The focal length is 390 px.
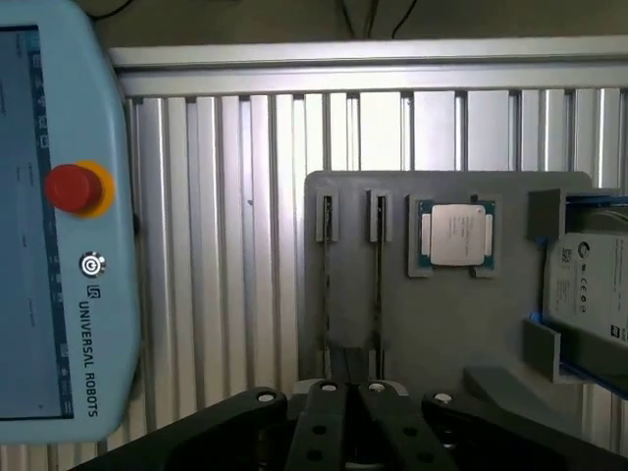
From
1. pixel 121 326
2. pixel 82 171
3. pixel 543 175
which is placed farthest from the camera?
pixel 543 175

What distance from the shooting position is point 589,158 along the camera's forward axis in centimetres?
28.4

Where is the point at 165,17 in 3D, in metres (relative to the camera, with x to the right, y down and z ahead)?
(-0.432, -0.650, 1.115)

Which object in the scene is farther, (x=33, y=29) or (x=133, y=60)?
(x=133, y=60)

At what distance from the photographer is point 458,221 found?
0.872 feet

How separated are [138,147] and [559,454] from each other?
0.304 metres

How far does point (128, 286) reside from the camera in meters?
0.256

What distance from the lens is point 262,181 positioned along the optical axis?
291 mm

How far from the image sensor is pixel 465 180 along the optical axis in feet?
0.915

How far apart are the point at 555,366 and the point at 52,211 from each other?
13.52 inches

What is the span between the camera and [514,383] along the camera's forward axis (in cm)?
25.5

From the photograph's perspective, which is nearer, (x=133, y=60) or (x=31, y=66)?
(x=31, y=66)

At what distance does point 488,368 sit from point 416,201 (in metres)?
0.134

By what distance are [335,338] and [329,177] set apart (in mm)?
118

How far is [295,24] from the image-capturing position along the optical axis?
110.3 cm

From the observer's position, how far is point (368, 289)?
0.283 meters

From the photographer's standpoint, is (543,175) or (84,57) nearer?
(84,57)

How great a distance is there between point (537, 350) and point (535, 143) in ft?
0.490

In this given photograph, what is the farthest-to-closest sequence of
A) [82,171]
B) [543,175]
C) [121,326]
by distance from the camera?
[543,175] > [121,326] > [82,171]

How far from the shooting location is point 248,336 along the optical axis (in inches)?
11.69

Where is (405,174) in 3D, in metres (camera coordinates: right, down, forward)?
(0.067, -0.048, 0.280)

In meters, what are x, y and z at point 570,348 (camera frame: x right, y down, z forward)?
(0.166, 0.070, 0.246)

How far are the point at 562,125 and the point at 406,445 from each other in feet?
0.968
